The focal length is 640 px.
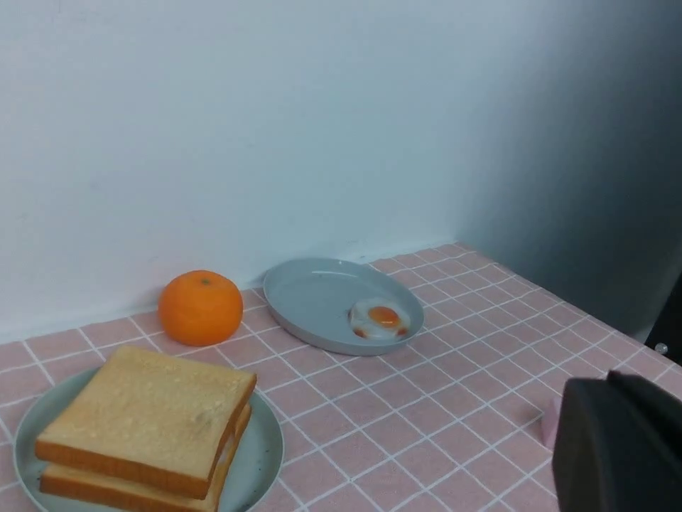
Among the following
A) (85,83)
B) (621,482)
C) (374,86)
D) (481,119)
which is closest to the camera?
(621,482)

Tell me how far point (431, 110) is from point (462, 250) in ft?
0.814

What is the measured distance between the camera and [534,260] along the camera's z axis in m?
1.245

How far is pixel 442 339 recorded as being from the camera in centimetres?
72.9

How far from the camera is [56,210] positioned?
0.552 meters

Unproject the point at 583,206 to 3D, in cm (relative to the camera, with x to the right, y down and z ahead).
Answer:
(48.7, -9.9, 128.1)

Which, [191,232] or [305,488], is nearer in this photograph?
[305,488]

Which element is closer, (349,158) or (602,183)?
(349,158)

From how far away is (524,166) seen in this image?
3.444ft

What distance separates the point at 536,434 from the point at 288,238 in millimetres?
346

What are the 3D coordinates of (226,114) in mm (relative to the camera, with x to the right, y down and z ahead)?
(-109, -135, 620)

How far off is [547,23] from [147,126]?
60.7 cm

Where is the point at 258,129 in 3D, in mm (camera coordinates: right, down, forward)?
(-83, -128, 654)

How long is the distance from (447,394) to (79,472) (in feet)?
1.134

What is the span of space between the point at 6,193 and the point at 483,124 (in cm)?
63.0

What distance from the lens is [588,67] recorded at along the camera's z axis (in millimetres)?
1042

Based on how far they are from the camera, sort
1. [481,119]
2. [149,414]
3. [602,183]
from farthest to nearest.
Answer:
[602,183] → [481,119] → [149,414]

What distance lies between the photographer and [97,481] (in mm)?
428

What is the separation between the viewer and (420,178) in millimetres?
874

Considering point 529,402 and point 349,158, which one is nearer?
point 529,402

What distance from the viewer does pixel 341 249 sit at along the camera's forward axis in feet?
2.729

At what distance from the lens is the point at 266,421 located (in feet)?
1.726

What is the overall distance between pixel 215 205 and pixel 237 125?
85mm
